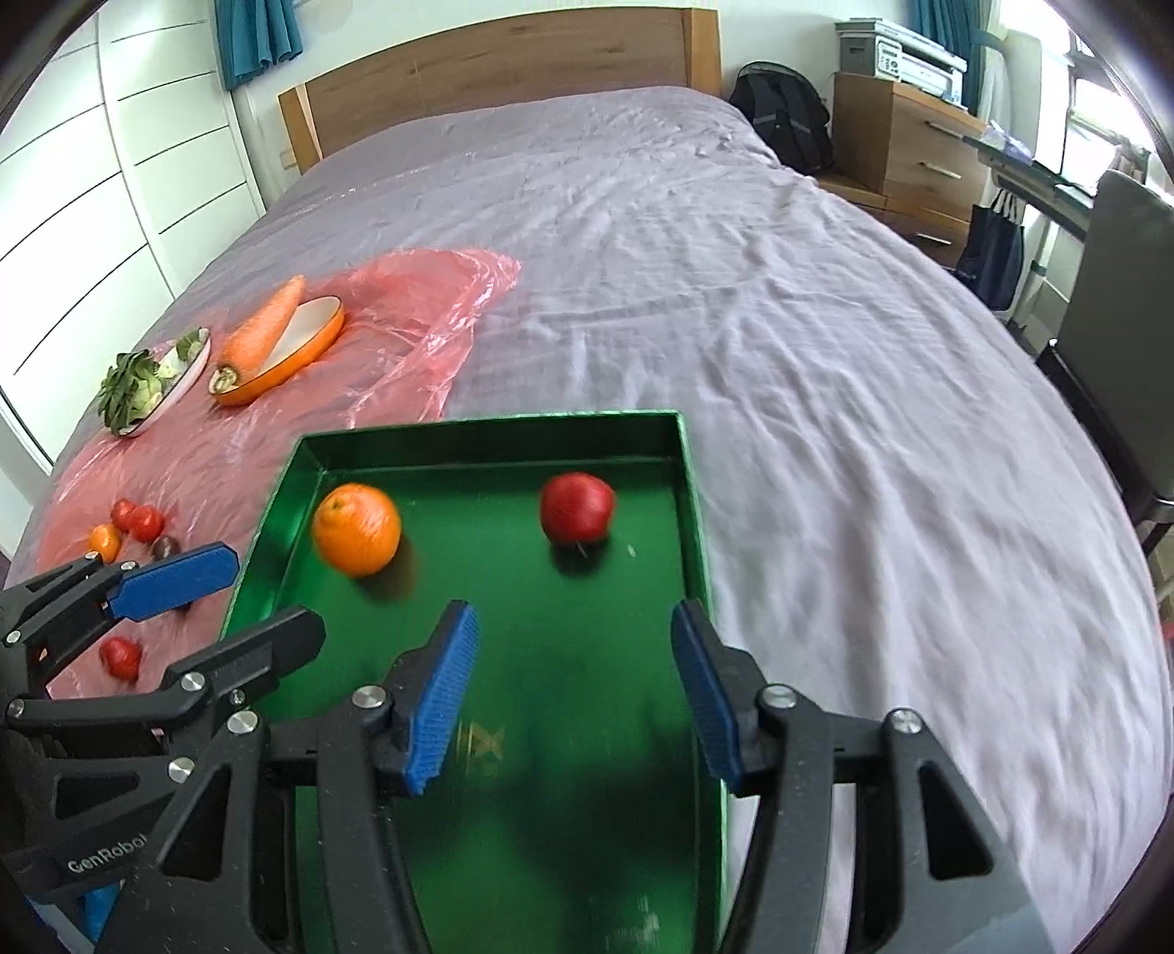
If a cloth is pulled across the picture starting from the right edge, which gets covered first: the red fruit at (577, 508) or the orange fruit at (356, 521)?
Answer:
The red fruit
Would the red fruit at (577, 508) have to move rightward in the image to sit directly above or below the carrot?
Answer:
No
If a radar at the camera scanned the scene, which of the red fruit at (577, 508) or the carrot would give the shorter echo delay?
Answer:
The red fruit
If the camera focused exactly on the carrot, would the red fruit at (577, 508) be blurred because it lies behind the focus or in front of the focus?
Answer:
In front of the focus
